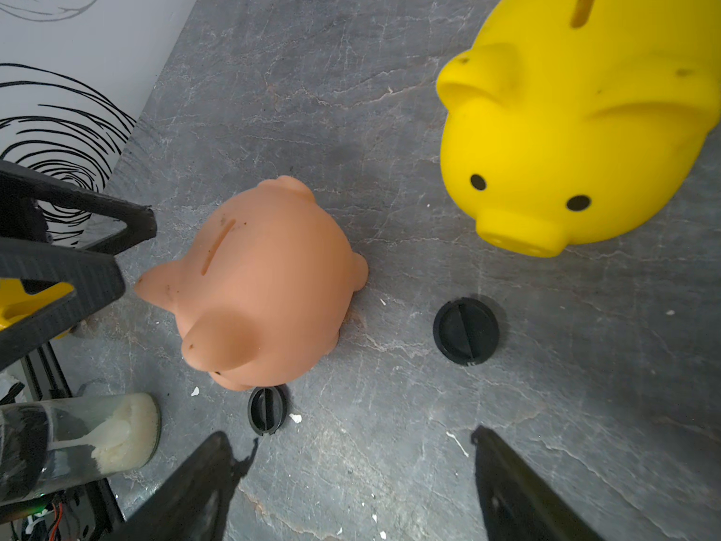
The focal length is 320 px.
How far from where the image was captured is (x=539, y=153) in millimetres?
114

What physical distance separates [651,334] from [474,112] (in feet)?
0.445

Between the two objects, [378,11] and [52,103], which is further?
[52,103]

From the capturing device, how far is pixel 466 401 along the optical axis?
0.190 metres

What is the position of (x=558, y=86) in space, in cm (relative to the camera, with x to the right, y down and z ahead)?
(6.4, -5.5, 10.3)

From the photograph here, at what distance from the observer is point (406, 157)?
0.243 metres

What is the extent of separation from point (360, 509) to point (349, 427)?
4.4 cm

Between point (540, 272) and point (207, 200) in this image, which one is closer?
point (540, 272)

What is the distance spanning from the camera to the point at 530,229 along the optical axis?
0.135 meters

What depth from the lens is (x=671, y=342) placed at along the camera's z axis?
0.513ft

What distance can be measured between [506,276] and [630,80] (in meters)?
0.117

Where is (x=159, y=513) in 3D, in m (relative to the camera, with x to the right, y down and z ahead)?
(-0.041, 0.046, 0.064)

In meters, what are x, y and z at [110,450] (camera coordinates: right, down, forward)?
(-0.215, 0.144, 0.268)

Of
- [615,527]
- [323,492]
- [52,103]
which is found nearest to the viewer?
[615,527]

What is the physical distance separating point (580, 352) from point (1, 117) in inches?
27.28

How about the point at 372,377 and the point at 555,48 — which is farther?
the point at 372,377

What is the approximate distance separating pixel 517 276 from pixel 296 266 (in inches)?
5.10

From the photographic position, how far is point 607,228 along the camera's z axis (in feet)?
0.420

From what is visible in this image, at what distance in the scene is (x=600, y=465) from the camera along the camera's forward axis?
0.519ft

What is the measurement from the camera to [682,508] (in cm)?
14.4

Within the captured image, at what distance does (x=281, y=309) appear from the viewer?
0.531ft

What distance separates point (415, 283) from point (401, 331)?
0.032 m

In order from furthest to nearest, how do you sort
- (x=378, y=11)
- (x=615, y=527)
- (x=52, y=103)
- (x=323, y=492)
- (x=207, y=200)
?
1. (x=52, y=103)
2. (x=207, y=200)
3. (x=378, y=11)
4. (x=323, y=492)
5. (x=615, y=527)
